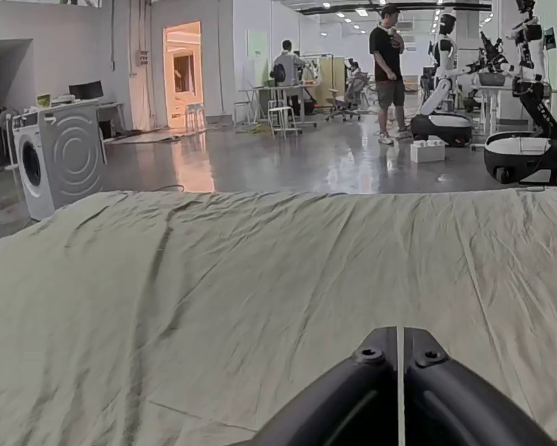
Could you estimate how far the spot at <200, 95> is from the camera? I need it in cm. 739.9 centimeters
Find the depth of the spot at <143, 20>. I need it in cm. 683.4 centimeters
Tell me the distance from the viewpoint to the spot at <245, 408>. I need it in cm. 37.4 centimeters
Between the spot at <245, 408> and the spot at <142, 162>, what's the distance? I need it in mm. 4965 millimeters
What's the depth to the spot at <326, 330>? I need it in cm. 48.0 centimeters
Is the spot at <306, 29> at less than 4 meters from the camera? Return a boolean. false
